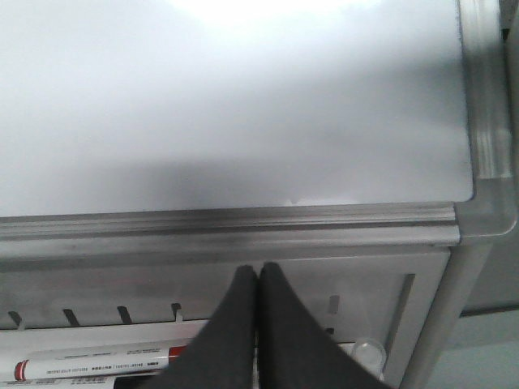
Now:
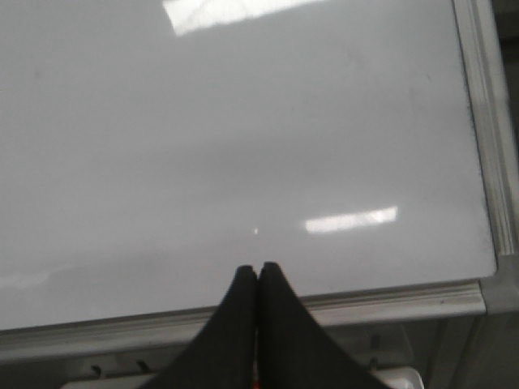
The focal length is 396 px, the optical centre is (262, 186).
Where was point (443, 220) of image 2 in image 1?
[421, 136]
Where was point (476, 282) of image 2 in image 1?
[451, 205]
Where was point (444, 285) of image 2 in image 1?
[416, 207]
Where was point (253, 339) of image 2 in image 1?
on the gripper
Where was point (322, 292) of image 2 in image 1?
[281, 207]
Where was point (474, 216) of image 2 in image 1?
[454, 135]
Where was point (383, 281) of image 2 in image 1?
[350, 199]
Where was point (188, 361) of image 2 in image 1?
on the gripper
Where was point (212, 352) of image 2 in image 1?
on the gripper
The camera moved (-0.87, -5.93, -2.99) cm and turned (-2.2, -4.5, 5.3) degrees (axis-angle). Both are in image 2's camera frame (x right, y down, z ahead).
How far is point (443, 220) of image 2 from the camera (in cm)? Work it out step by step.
In image 1: (421, 136)
Lens distortion: small
With the camera's turn undone = (421, 136) rotated by (2.2, 4.5, -5.3) degrees = (453, 102)
Disparity in y = 102 - 220 = -118 px
Pixels from centre = 102 - 186 = -84 px
Depth = (focal length * move down - pixels from centre * move ahead) / disparity = (396 * (-5.93) - (-84) * (-2.99)) / (-118) = (-2348.28 - 251.16) / (-118) = -2599.44 / (-118) = 22.0 cm
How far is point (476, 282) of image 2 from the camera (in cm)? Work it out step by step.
In image 1: (451, 205)
Lens distortion: small
With the camera's turn undone = (451, 205) rotated by (2.2, 4.5, -5.3) degrees = (491, 171)
Disparity in y = 171 - 282 = -111 px
Pixels from centre = 171 - 186 = -15 px
Depth = (focal length * move down - pixels from centre * move ahead) / disparity = (396 * (-5.93) - (-15) * (-2.99)) / (-111) = (-2348.28 - 44.85) / (-111) = -2393.13 / (-111) = 21.6 cm
